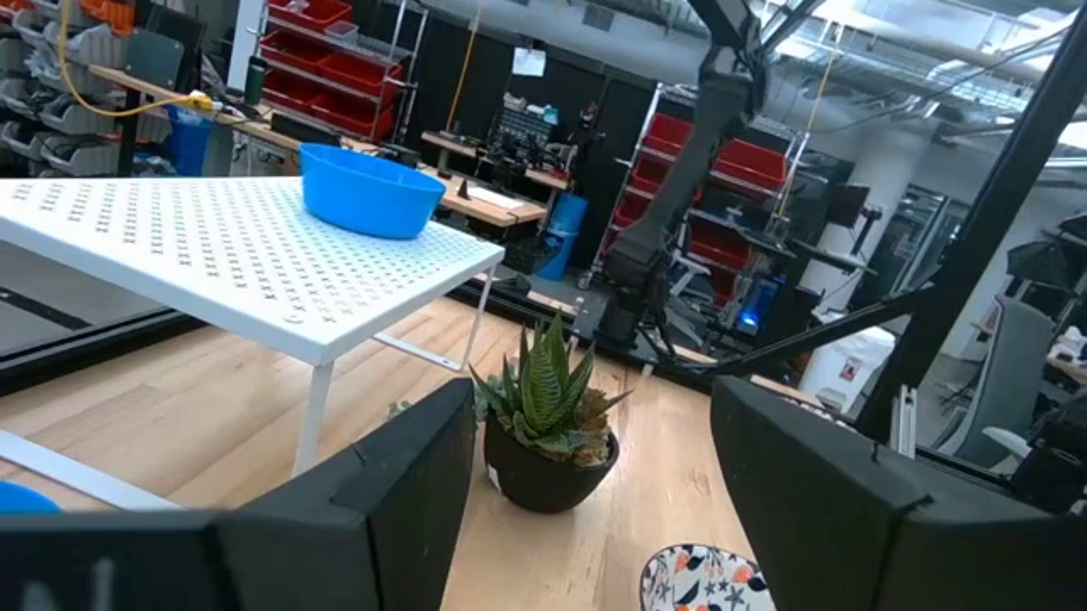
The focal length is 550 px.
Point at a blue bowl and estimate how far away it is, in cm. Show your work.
Position in the image: (367, 194)
Opposite edges: (303, 179), (432, 211)
Span in the image = sqrt((432 - 303)**2 + (211 - 179)**2) = 133 px
True span ~ 9.9 cm
Distance = focal length * true span / span in the image = 550 * 9.9 / 133 = 40.9 cm
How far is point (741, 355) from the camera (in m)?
0.76
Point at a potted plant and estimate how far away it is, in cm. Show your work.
Position in the image: (549, 438)
Opposite edges: (503, 363), (596, 486)
Span in the image = sqrt((596 - 503)**2 + (486 - 363)**2) = 154 px
True span ~ 10.8 cm
Distance = focal length * true span / span in the image = 550 * 10.8 / 154 = 38.6 cm
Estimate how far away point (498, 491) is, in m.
0.41
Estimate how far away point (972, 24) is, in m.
3.56
